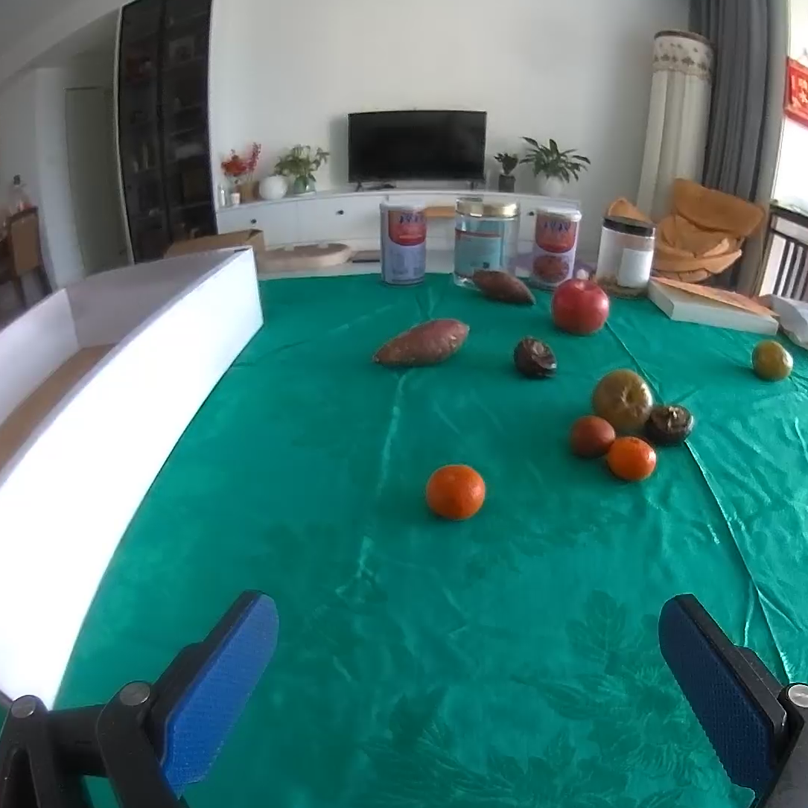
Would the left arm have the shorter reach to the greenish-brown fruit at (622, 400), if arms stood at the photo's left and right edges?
no
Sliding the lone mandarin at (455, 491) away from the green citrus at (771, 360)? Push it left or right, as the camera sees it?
left
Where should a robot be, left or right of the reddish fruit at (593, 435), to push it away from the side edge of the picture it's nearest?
right
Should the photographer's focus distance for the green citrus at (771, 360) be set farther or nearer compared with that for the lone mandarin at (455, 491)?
farther
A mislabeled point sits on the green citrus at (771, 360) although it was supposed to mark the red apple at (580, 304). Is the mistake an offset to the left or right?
right
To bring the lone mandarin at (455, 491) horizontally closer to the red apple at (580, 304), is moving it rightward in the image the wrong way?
no
